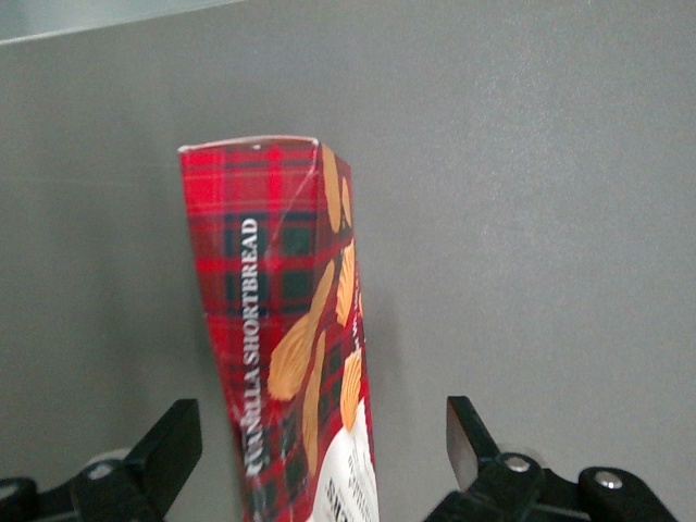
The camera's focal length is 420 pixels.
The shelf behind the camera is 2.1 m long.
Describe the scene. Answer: A red and dark tartan box of vanilla shortbread stands against a plain grey surface, with pictures of almond-topped cookies or almonds on its side. Two black gripper fingers reach in from the bottom left and bottom right corners. The rest of the view is mostly empty grey.
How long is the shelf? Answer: The shelf is 2.1 m long.
Tell me the up/down offset of the red cookie box at 293,359 relative to the end effector's line of sight in the wrist image. Tell me briefly. Answer: About 1.2 inches up.
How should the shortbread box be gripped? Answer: Gently by its sides, without crushing it.
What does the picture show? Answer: A tartan-patterned vanilla shortbread box in front of a grey surface, between two black gripper fingers.
